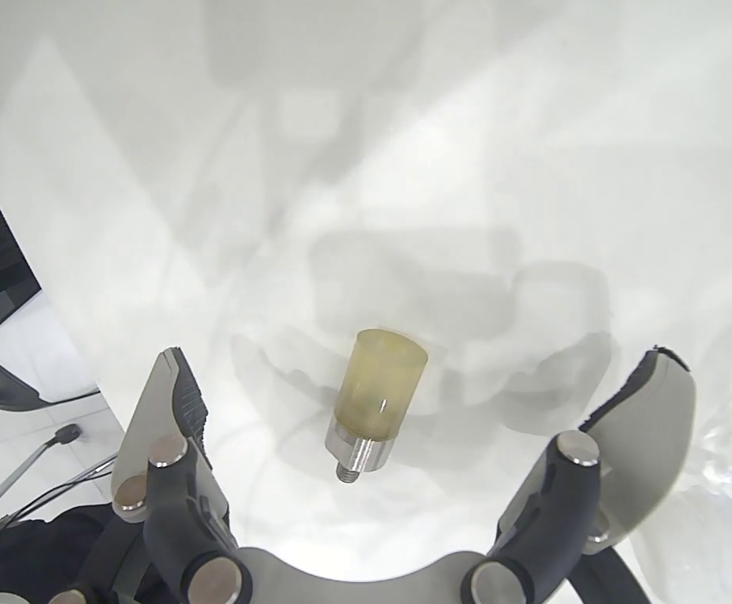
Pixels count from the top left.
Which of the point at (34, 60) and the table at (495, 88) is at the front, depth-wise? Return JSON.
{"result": "table at (495, 88)"}
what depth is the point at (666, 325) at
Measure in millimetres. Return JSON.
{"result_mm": 121}
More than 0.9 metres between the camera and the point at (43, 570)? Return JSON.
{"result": false}
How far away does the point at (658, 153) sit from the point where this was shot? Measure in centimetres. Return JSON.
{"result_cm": 10.7}
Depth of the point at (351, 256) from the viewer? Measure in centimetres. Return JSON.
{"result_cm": 13.7}
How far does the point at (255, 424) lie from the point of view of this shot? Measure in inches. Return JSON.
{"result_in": 6.7}
